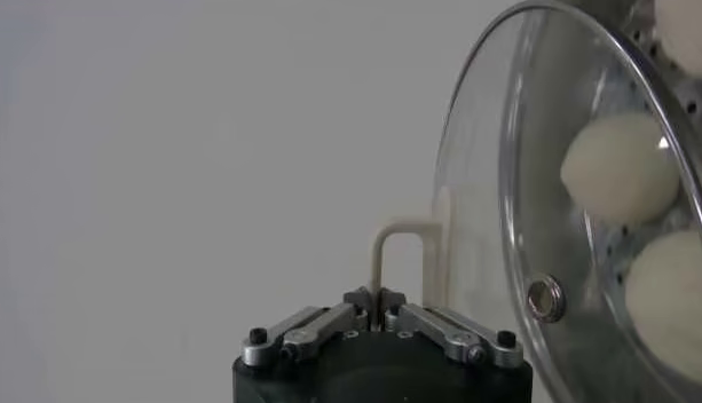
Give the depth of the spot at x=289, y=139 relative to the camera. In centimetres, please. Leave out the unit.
54.0
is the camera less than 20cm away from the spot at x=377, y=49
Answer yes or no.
No.
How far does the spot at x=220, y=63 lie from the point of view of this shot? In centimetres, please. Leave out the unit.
54.0
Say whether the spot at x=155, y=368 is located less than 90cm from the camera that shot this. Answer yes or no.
Yes.
